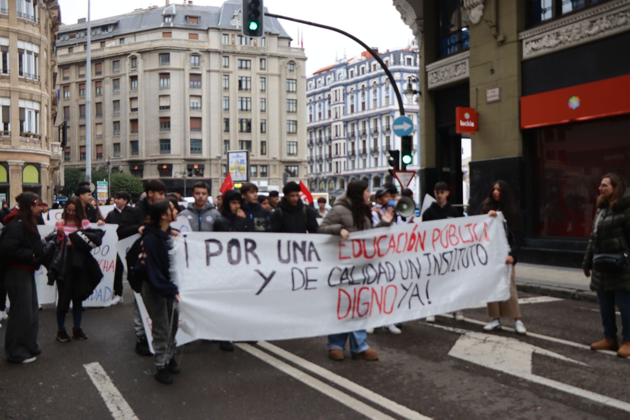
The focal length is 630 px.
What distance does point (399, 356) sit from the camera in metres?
6.62

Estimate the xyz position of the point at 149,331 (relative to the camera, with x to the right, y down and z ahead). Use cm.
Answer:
(-173, 126, 654)

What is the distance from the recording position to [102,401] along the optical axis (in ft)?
17.4

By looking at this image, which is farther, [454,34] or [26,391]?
[454,34]

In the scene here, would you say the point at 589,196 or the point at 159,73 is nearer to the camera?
the point at 589,196

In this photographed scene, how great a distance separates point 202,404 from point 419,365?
225 centimetres

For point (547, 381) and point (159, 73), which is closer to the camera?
point (547, 381)

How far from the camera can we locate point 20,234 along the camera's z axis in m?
6.77

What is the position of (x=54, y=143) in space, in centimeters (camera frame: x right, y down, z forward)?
(-2133, -544, 5138)

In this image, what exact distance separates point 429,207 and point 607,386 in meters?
3.59

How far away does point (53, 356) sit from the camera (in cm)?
698

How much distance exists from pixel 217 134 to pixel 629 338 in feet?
248

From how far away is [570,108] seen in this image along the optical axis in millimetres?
14008

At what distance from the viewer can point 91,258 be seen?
783cm

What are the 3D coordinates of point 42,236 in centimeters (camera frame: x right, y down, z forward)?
(-460, 45, 1062)

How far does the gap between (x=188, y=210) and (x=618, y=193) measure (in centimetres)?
494

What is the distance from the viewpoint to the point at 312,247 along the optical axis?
253 inches

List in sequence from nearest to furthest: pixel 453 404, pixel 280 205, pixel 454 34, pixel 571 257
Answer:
pixel 453 404 < pixel 280 205 < pixel 571 257 < pixel 454 34

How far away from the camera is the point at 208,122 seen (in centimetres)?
7969

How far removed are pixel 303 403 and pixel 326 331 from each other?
51.8 inches

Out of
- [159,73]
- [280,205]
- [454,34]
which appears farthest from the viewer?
[159,73]

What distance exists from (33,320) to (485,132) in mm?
12580

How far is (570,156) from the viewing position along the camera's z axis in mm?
14461
